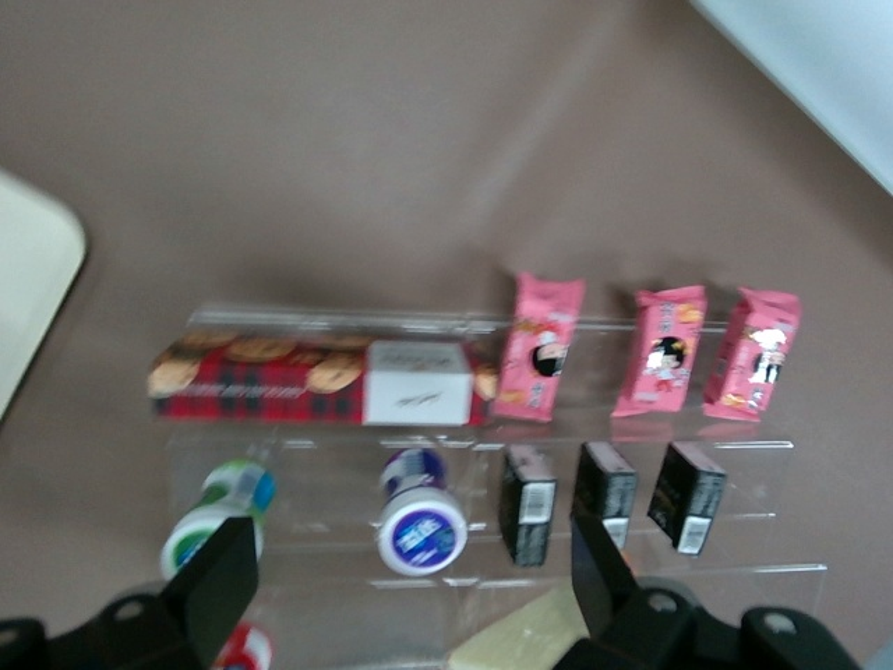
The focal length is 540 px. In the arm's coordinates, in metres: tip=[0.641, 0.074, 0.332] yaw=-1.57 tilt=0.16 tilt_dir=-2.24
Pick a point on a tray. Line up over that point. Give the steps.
Tray: pixel (28, 272)
Where the gripper would land: (394, 310)
Offset right in the picture: about -0.294 m
Offset up in the picture: about 0.046 m
Picture right, in the arm's axes = (cos(yaw), sin(yaw)) = (cos(-1.57), sin(-1.57)) = (0.001, -1.000)
Picture up, in the arm's axes = (-sin(yaw), cos(yaw)) = (1.000, 0.001)
Move = offset right * picture right + offset up * picture up = -0.294 * (0.001, -1.000) + 0.046 * (1.000, 0.001) = (0.046, 0.294) m
Target = tip + move = (0.641, 0.074) + (0.046, 0.294) = (0.687, 0.368) m
Distance to move = sqrt(0.046^2 + 0.294^2) = 0.298 m
Lined up before moving (within 0.02 m)? 0.298 >= 0.02, so no
